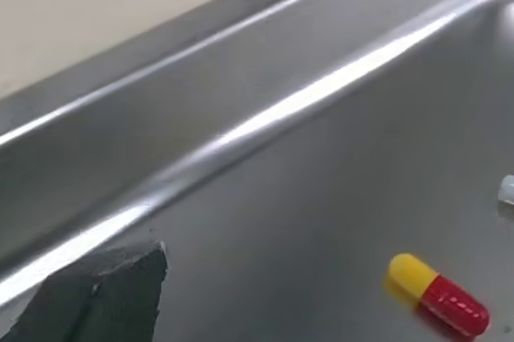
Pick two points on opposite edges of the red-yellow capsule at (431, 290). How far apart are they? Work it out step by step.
Actual size: about 2.4 cm
Opposite edges: (391, 262), (485, 327)
Size in pixels = sqrt((485 - 391)^2 + (327 - 262)^2) = 114 px
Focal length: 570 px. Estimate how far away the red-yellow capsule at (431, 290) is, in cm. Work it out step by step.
Depth = focal length * actual size / size in pixels = 570 * 2.4 / 114 = 12.0 cm
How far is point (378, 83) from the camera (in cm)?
16.6
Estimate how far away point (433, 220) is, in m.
0.14
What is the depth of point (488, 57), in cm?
17.7
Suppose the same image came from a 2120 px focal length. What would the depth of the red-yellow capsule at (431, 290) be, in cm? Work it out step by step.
Depth = focal length * actual size / size in pixels = 2120 * 2.4 / 114 = 44.6 cm
